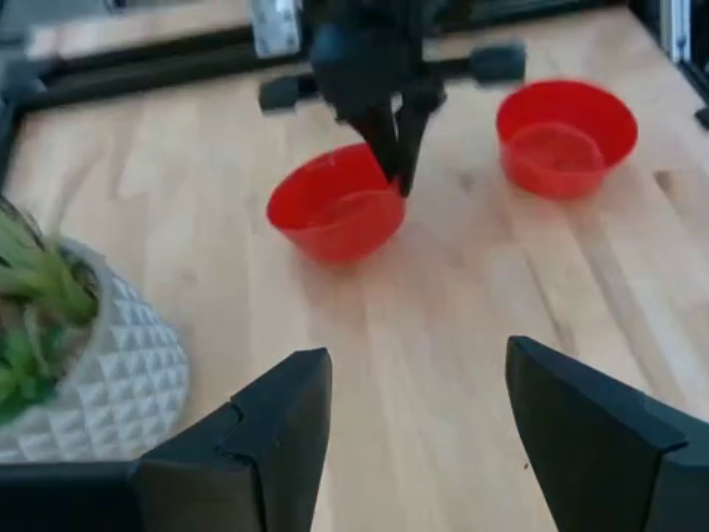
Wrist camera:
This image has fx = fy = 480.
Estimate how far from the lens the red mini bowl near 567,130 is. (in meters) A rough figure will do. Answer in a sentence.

As far as I can tell, the red mini bowl near 567,130 is 0.47 meters from the camera.

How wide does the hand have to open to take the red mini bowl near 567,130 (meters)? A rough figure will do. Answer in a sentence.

In reality, the red mini bowl near 567,130 is 0.12 meters wide.

